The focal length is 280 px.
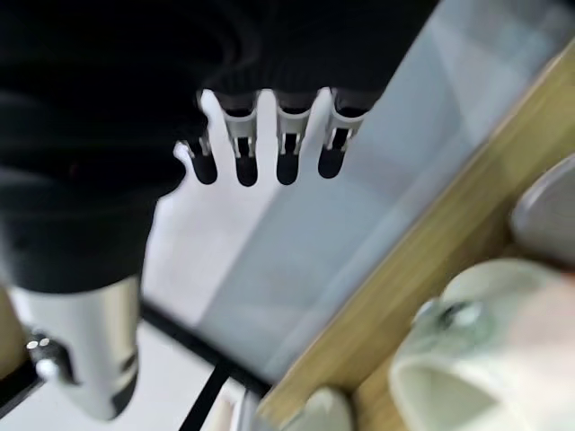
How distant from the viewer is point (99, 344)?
0.082 m

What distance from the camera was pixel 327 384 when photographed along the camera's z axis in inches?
19.01

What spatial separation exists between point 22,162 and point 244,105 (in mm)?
90

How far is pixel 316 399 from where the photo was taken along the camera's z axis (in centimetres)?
46.5

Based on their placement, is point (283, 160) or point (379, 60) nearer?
point (379, 60)

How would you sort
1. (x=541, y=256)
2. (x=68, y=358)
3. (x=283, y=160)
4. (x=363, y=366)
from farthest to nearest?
(x=363, y=366) > (x=541, y=256) > (x=283, y=160) > (x=68, y=358)

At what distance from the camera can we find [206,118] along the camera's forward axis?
61mm

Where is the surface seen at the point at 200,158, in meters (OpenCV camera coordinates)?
(-0.040, -0.038, 0.154)

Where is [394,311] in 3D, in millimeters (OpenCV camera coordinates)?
(172, 116, 404)

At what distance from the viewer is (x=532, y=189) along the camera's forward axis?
266 millimetres

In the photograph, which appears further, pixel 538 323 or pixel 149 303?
pixel 149 303

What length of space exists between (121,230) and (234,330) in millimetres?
556

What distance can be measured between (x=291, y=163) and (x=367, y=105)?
73mm

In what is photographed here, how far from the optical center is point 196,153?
0.150m

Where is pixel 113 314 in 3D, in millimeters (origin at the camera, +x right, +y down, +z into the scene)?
(-44, 24, 78)

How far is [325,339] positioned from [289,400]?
0.165 m

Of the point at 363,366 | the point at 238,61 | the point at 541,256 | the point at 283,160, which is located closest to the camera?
the point at 238,61

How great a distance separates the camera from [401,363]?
0.253m

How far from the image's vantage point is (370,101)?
97 mm

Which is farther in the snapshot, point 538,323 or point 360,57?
point 538,323

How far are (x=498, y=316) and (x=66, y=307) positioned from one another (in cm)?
26.9

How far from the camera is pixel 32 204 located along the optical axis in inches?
2.18

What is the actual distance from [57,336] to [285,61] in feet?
0.300
